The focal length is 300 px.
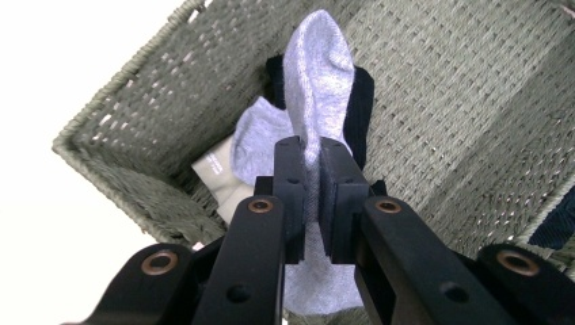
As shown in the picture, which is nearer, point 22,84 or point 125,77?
point 125,77

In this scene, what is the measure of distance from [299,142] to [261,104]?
0.125 m

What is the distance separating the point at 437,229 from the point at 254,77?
0.721 feet

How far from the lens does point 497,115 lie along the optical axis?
0.276 m

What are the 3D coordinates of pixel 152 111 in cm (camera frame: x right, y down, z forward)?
(-9.5, -3.6, 20.7)

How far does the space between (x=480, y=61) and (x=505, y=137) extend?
0.076m

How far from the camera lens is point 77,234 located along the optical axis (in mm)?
269

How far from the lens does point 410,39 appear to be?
281 mm

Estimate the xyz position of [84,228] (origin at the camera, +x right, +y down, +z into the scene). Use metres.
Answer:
(-0.187, 0.060, 0.270)

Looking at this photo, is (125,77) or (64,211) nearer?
(125,77)

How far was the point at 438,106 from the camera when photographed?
27.7 centimetres

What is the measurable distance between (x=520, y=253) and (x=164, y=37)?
18.1 centimetres

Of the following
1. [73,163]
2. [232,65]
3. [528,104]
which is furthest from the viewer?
[528,104]

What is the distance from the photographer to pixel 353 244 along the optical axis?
87 millimetres

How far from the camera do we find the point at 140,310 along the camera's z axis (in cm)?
4.9

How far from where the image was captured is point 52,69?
0.280 meters

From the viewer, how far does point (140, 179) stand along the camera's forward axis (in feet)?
0.643
